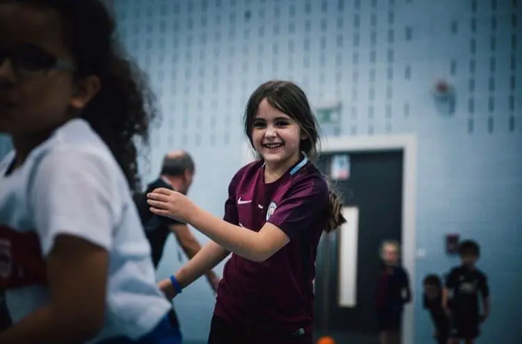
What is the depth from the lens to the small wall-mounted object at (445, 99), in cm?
484.8
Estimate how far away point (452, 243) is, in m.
4.688
